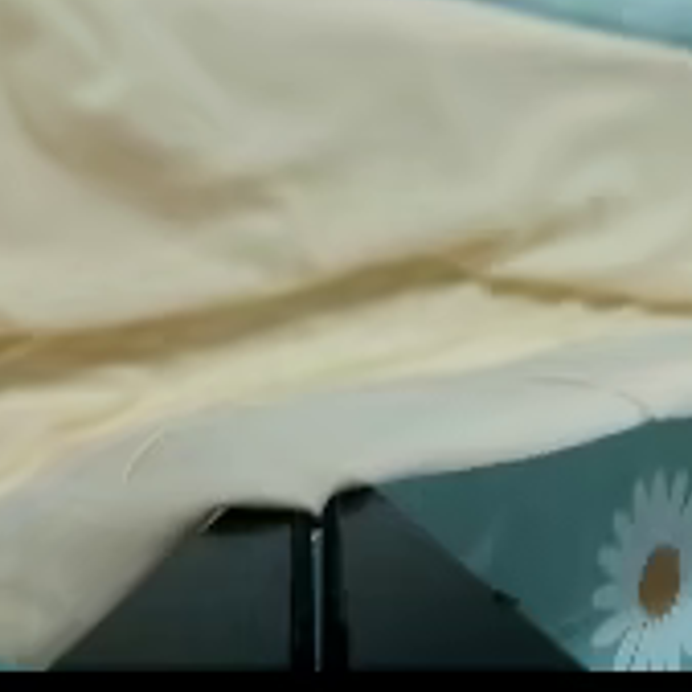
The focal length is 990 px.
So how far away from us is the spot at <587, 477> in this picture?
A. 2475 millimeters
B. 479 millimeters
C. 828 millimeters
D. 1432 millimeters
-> B
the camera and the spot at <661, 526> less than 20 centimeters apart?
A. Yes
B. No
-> B
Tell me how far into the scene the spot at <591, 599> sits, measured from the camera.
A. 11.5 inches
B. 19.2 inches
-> B
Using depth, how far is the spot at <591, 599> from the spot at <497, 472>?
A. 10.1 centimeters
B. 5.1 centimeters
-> A
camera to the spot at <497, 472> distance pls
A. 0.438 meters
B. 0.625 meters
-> A
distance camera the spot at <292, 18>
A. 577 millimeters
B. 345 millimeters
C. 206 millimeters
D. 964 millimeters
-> B
